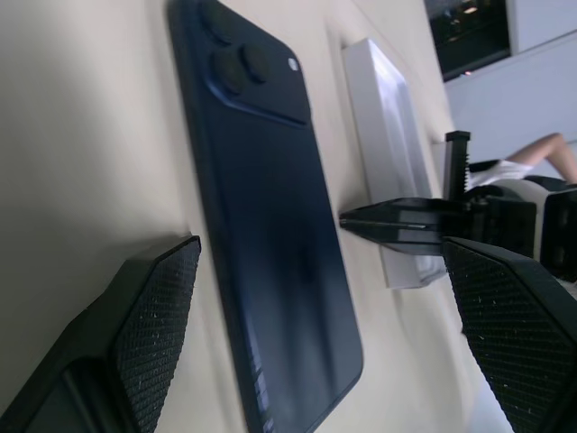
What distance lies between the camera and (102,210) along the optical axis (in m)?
0.084

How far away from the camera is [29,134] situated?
74mm

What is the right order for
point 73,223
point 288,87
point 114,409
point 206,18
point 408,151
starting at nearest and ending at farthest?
1. point 114,409
2. point 73,223
3. point 206,18
4. point 288,87
5. point 408,151

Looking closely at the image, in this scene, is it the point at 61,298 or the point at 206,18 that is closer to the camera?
the point at 61,298

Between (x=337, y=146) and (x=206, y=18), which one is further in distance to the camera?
(x=337, y=146)

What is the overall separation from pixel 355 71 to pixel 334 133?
6.2cm

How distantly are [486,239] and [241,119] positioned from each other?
0.136 meters

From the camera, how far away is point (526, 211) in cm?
16.8

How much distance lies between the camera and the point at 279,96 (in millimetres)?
147

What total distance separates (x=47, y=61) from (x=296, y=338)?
0.352 ft

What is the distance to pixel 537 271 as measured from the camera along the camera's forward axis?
7.0 cm

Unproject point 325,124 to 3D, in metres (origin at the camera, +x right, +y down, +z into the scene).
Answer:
(0.021, -0.053, 0.203)

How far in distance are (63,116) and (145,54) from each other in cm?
3.5

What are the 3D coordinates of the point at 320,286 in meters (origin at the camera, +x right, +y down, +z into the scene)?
(0.013, 0.028, 0.148)

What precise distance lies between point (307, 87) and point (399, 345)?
0.544ft

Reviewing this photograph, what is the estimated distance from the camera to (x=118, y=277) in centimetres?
7.0

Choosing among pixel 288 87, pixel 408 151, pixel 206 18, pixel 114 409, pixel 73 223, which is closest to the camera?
pixel 114 409

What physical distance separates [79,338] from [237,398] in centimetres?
6.1

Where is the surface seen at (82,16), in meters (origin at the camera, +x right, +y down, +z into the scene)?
(-0.053, -0.052, 0.090)

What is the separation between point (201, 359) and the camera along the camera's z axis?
0.097 metres

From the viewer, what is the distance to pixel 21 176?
0.072 meters

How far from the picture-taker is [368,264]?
207mm

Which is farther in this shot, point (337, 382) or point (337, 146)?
point (337, 146)
